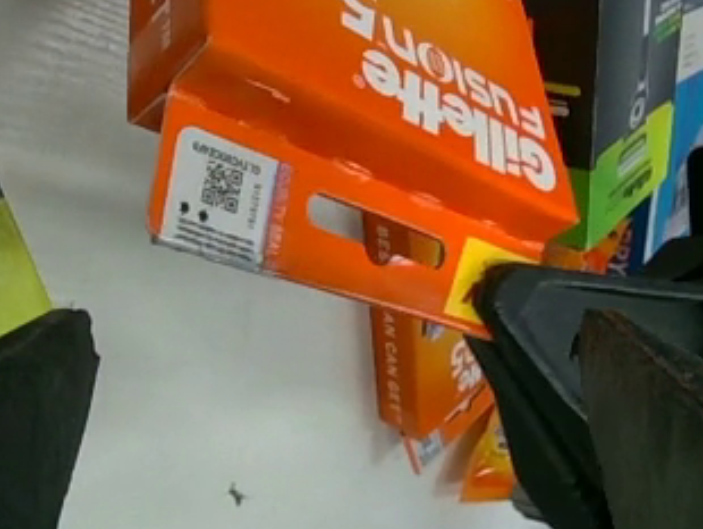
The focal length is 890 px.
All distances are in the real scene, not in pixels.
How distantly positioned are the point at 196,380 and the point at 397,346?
0.103 m

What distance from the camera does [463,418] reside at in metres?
0.451

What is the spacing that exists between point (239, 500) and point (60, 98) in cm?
18.5

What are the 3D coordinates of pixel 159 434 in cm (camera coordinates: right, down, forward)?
(-6.7, 5.9, 31.3)

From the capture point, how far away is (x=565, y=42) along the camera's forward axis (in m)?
0.380

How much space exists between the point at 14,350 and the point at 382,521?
358mm

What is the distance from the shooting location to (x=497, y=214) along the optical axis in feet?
0.576

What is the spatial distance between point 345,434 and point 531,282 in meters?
0.239

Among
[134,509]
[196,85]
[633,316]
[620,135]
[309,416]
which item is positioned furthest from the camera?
[620,135]

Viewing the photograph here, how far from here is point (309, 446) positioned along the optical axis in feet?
1.268

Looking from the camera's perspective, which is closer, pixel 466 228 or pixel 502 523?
pixel 466 228

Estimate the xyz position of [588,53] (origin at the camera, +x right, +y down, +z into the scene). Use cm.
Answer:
(10.2, -9.1, 37.6)

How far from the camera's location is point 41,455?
0.130m

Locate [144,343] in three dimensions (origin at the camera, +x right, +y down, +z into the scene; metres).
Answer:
(-0.068, 0.026, 0.295)

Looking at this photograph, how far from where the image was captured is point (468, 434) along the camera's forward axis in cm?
50.0

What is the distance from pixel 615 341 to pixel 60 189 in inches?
6.91

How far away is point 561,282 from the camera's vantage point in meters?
0.187

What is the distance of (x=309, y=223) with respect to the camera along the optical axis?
5.98 inches

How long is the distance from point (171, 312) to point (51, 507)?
16.9 centimetres

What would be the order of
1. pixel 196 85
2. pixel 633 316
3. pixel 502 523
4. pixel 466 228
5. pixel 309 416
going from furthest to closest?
pixel 502 523, pixel 309 416, pixel 633 316, pixel 466 228, pixel 196 85

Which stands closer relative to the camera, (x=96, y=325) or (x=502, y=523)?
(x=96, y=325)

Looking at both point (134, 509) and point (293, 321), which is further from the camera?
point (293, 321)

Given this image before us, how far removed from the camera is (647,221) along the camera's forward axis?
53.5 centimetres
